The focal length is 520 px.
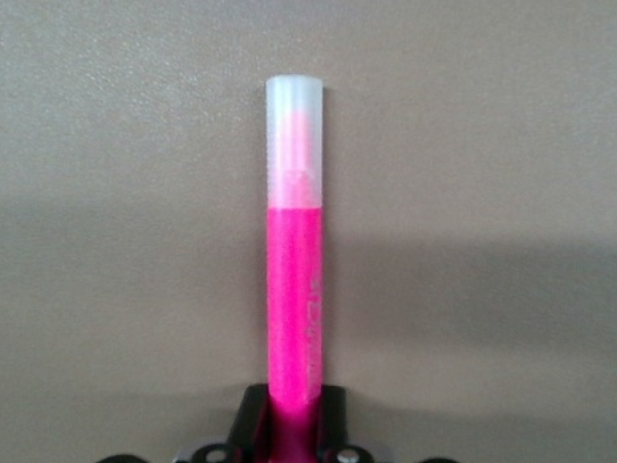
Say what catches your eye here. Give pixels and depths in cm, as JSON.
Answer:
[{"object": "magenta-pink pen", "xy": [295, 284], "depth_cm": 13.9}]

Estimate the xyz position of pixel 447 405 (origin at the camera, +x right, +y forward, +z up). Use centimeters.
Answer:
(4.2, 15.4, -5.3)

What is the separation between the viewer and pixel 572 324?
149mm

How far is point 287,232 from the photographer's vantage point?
0.138 metres

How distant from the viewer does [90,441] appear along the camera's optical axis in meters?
0.162

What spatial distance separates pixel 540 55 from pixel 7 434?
198 millimetres

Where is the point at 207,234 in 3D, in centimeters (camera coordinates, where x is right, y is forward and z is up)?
(-3.0, 15.3, -0.1)

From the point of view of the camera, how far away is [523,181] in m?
0.146

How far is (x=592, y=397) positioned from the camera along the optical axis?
0.495 feet

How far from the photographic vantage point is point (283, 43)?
0.480ft

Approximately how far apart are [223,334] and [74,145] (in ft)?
0.233

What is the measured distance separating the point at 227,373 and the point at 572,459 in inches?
4.31

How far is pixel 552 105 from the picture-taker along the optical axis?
14.3 cm

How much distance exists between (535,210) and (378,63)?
6.2 cm

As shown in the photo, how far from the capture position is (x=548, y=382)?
151 millimetres

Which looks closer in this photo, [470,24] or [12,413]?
[470,24]
